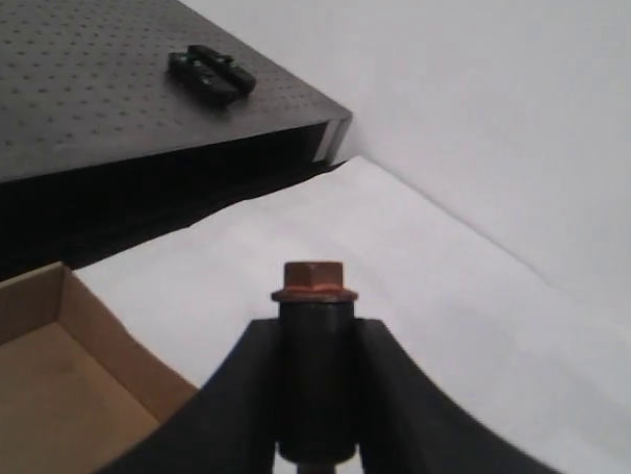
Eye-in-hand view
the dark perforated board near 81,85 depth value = 0.502 metres.
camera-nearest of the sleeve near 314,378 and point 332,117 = The sleeve near 314,378.
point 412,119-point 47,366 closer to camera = Point 47,366.
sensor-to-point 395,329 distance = 0.490 metres.
